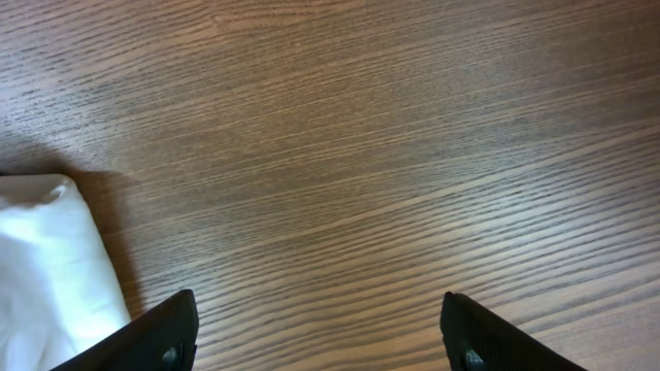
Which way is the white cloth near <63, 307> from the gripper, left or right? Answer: left
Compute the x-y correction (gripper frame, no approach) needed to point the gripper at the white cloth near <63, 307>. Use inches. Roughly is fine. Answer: left: 6 in and down: 3 in
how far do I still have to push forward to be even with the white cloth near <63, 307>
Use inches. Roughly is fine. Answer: 3 in
